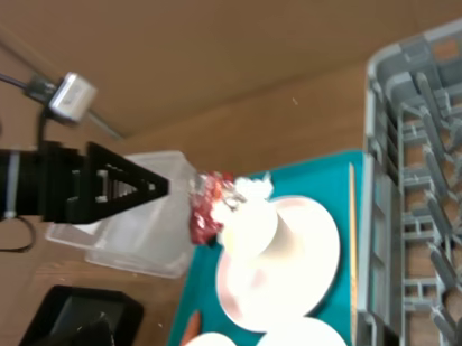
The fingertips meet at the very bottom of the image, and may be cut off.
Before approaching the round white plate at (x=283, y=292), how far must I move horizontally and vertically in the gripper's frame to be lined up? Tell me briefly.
It's 0.3 cm left and 22.5 cm down.
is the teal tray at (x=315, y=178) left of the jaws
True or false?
false
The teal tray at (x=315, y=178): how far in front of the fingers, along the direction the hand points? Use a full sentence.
Ignoring sideways offset, the teal tray at (x=315, y=178) is ahead of the fingertips along the tool axis by 42.9 cm.
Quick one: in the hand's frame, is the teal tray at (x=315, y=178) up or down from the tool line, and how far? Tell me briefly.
It's 12.3 cm down.
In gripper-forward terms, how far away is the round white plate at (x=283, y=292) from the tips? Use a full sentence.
In the pointing direction, the distance still to close between the jaws and the round white plate at (x=283, y=292) is 29.6 cm.
